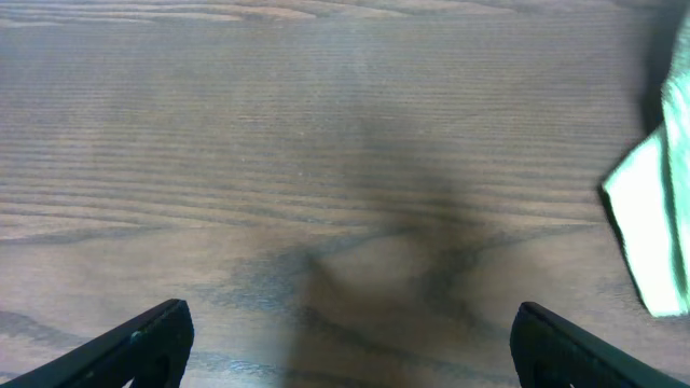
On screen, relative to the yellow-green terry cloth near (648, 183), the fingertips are lower.
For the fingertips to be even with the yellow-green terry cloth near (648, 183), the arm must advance 12 centimeters.
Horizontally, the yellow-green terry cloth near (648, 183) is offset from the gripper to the right.
